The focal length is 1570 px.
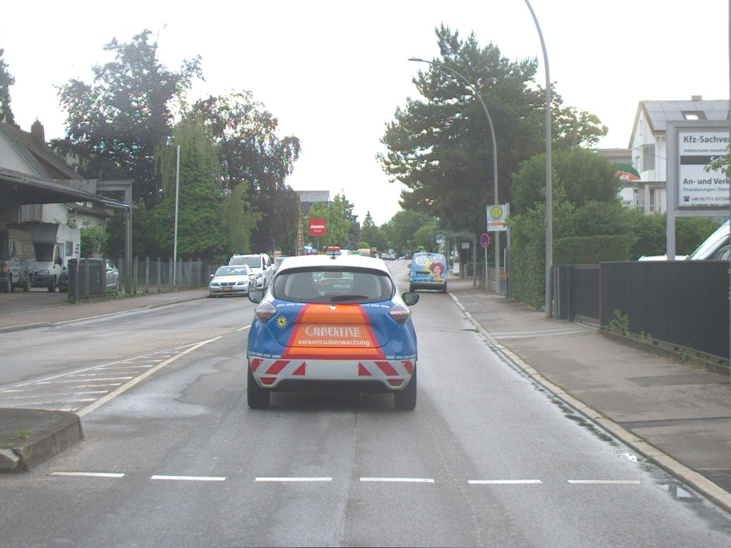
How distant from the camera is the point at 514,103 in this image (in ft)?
238

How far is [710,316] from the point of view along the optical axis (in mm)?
20957

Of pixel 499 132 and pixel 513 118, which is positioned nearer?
pixel 513 118

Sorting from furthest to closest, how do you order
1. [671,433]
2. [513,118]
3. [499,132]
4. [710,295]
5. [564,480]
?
[499,132], [513,118], [710,295], [671,433], [564,480]

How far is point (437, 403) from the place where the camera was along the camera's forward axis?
57.3ft

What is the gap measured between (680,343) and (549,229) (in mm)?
21402

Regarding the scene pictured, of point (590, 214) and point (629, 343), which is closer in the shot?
point (629, 343)

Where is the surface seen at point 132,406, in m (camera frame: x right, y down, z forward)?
(-2.42, 1.37, 16.23)

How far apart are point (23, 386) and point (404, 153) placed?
6015cm

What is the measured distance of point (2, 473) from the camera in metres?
10.4

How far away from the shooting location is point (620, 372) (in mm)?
21248

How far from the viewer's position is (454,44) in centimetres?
7700

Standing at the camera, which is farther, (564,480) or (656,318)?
(656,318)

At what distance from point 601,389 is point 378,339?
5062mm

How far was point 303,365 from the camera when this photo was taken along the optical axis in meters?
14.7

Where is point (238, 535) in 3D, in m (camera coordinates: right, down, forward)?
(-0.71, 1.45, 8.73)

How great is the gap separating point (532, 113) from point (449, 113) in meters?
5.82

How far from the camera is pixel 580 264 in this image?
4373 centimetres

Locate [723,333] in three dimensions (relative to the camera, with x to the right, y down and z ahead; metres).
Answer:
(4.61, 0.76, 20.28)

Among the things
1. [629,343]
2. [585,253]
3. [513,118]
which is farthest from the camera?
[513,118]

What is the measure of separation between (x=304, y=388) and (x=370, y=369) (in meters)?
0.65

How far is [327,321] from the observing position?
14.8 meters

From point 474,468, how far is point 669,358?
1247 centimetres
